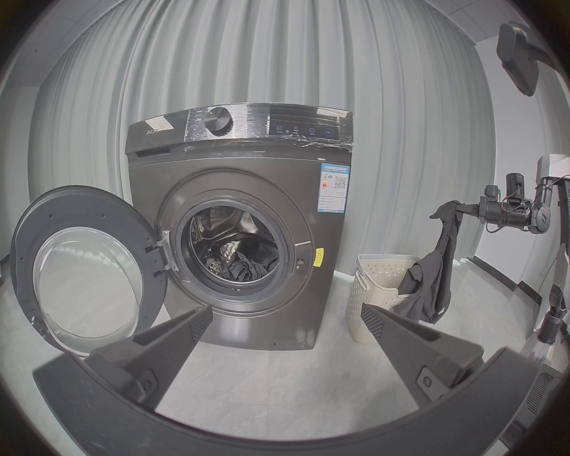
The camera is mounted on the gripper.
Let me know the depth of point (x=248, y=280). 59.3cm.
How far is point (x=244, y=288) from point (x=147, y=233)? 35.0cm.
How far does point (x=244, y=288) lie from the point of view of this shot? 52.4cm.
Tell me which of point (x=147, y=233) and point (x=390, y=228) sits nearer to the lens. Point (x=147, y=233).
